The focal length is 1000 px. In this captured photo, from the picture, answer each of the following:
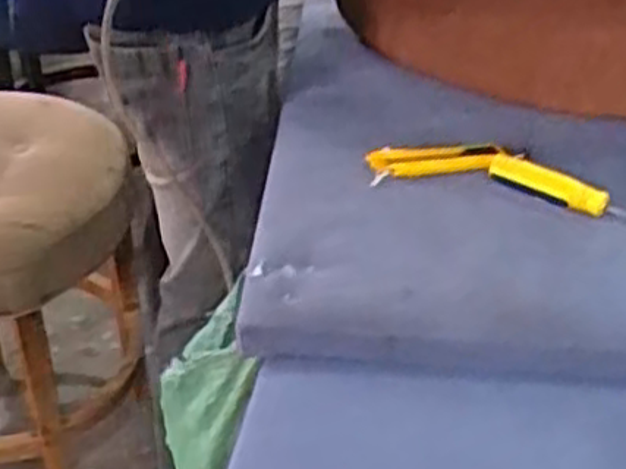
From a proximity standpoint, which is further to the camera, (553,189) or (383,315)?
(553,189)

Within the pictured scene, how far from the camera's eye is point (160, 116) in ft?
3.611

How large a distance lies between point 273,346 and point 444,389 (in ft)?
0.496

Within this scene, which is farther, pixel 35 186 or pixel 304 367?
pixel 35 186

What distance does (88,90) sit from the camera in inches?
95.02

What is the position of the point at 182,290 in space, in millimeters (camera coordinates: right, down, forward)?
(-168, 72, 1282)

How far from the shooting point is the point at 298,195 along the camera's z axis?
972 millimetres

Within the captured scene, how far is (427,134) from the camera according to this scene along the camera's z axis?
1.046 metres

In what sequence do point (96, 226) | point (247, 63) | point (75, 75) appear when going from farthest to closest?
point (75, 75) → point (96, 226) → point (247, 63)

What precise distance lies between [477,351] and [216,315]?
444 mm

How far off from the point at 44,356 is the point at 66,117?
35.9 cm

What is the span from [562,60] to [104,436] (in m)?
1.028

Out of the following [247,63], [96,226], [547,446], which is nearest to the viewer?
[547,446]

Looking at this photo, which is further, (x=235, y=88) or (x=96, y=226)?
(x=96, y=226)

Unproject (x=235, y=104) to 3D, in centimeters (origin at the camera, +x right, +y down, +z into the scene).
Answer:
(-8.3, -13.9, 107.4)

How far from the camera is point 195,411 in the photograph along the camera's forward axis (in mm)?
1097

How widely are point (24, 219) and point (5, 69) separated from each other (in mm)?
1178

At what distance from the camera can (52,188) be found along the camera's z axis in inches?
52.96

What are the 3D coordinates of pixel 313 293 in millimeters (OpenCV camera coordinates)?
(0, 51, 872)

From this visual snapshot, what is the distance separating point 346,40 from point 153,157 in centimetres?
27.5

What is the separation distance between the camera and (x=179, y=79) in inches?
41.62

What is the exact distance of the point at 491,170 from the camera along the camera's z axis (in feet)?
3.137

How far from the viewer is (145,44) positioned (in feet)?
3.376
